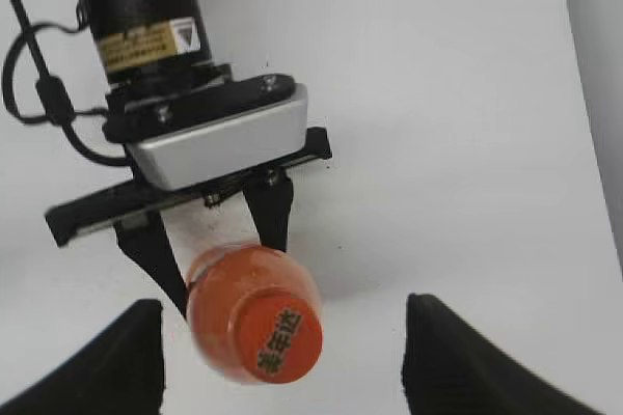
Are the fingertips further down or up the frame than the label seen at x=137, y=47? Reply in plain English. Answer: In the frame, the fingertips appear further down.
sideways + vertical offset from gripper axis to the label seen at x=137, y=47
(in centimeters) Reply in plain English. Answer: Jog 6.8 cm to the left and 5.2 cm up.
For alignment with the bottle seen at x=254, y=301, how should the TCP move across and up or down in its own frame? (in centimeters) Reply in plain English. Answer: Aligning the claw with the bottle seen at x=254, y=301 in the gripper's own frame takes 1.1 cm to the left and 2.3 cm down.
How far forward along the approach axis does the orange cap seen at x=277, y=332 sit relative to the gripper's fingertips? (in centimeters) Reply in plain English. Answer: About 4.0 cm along the axis.
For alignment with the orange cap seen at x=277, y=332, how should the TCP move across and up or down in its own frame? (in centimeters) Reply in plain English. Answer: The alignment correction needed for the orange cap seen at x=277, y=332 in the gripper's own frame is 0.3 cm to the left and 2.8 cm down.
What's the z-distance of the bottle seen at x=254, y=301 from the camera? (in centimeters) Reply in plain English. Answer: It's about 17.8 cm away.
